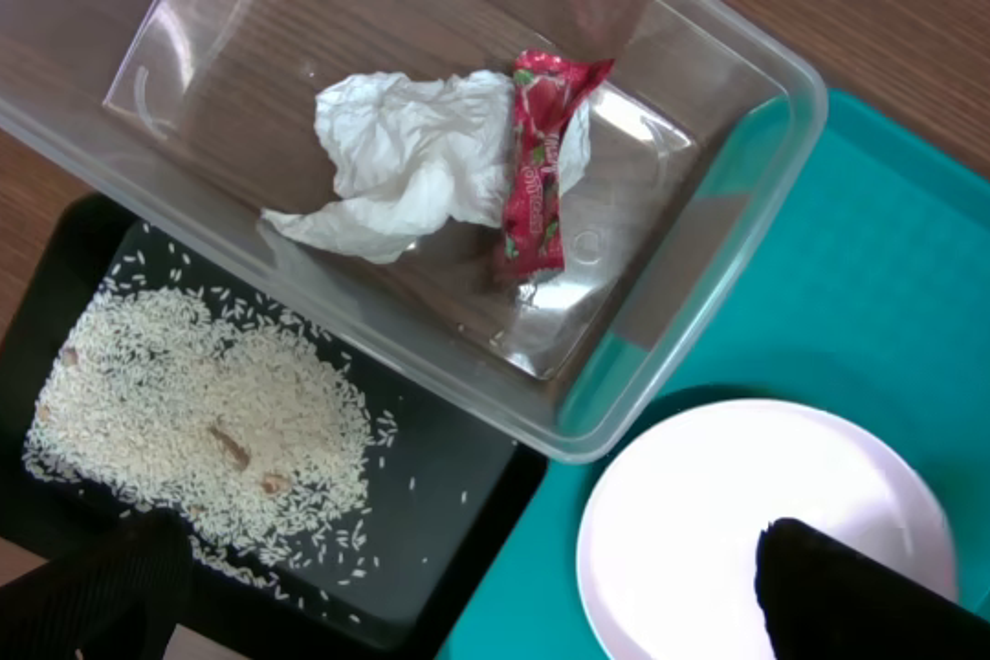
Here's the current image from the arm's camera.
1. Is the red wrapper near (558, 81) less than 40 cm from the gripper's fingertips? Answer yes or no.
yes
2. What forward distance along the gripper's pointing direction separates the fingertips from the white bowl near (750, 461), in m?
That'd be 0.204 m.
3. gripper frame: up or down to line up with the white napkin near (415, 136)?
Move up.
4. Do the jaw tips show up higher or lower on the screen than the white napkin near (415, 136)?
The jaw tips are lower in the photo.
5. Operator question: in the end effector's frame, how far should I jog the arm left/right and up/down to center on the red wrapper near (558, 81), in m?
It's 0.041 m right and 0.054 m up in the gripper's frame.
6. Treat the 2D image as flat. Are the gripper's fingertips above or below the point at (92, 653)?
In the 2D image, the gripper's fingertips are above the point at (92, 653).
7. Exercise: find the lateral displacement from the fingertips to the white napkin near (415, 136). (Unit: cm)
Probably 2.9 cm left.
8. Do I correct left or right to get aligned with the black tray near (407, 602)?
Easy: left.
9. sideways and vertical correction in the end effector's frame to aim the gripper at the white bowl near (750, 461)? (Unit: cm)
Aligning the claw with the white bowl near (750, 461) in the end effector's frame takes 15.8 cm right and 14.5 cm down.
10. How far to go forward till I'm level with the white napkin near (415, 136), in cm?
22.1 cm from the fingertips.
